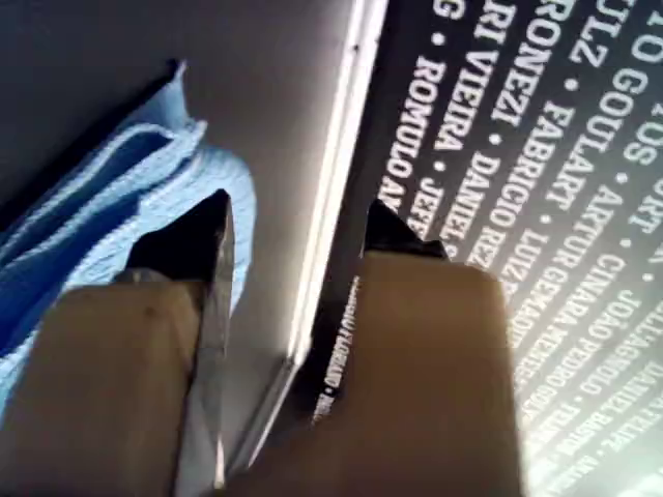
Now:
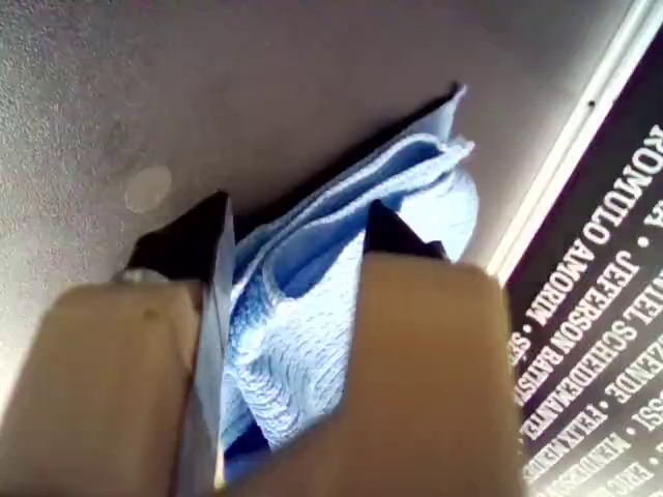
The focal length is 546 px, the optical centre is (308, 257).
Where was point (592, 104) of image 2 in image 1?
[356, 48]
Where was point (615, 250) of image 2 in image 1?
[419, 178]
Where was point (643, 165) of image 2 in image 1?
[420, 95]
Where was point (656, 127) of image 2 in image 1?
[421, 58]
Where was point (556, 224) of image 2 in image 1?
[363, 167]
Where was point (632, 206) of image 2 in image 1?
[422, 136]
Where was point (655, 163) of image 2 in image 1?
[428, 91]
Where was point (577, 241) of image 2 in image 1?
[385, 179]
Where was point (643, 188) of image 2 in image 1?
[427, 117]
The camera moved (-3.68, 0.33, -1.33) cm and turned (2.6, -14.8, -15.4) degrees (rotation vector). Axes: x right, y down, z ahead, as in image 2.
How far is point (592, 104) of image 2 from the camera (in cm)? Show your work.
Same point in image 1: (356, 48)
Lens distortion: small
Without the rotation = (356, 48) rotated by (-2.6, 14.8, 15.4) degrees = (556, 103)
Disparity in x = 556 − 592 = -36 px
Pixels from centre = 556 − 308 = 248 px
Depth = (focal length × move right − pixels from centre × move ahead) ÷ disparity = (546 × (-3.68) − 248 × (-1.33)) ÷ (-36) = (-2009.28 − (-329.84)) ÷ (-36) = -1679.44 ÷ (-36) = 46.7 cm
